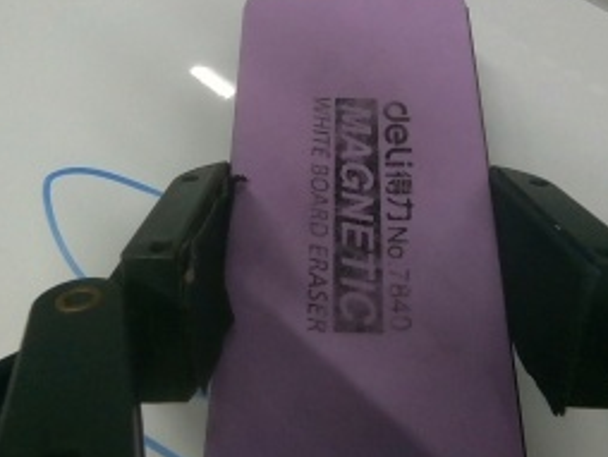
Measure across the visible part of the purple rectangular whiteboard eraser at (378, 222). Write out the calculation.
True size ≈ 4.2 cm
Endpoints: (230, 222), (491, 222)
Size in pixels = 491 − 230 = 261 px
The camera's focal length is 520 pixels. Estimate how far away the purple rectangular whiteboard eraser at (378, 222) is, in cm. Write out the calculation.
Distance from the camera = focal length × true size ÷ size in pixels = 520 × 4.2 ÷ 261 = 8.4 cm
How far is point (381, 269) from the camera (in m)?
0.082
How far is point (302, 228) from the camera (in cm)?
8.4
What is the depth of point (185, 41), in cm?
14.7
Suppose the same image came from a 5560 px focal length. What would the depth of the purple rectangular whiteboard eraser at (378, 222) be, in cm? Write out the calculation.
Distance from the camera = focal length × true size ÷ size in pixels = 5560 × 4.2 ÷ 261 = 89.5 cm
